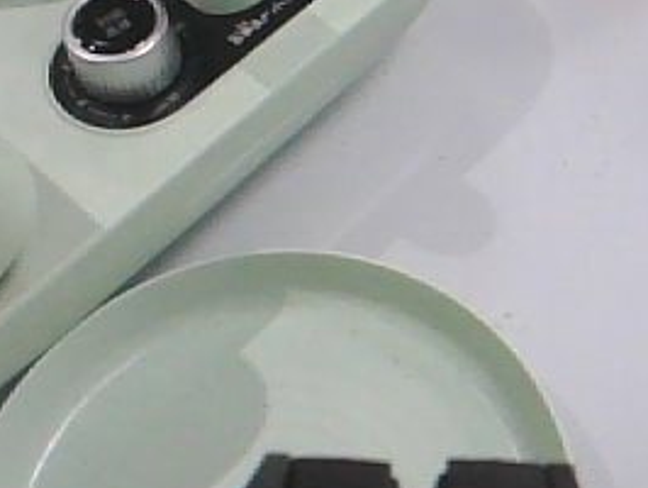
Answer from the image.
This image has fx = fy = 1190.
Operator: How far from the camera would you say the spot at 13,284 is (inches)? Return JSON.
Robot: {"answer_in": 14.1}
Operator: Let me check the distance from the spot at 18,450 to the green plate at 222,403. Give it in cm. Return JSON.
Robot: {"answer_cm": 6.3}
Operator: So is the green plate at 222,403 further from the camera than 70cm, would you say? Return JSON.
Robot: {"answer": false}
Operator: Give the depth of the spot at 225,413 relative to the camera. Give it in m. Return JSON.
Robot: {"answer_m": 0.386}
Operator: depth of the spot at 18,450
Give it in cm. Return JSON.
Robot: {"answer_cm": 37.7}
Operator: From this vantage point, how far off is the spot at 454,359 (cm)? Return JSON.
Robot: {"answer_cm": 38.4}
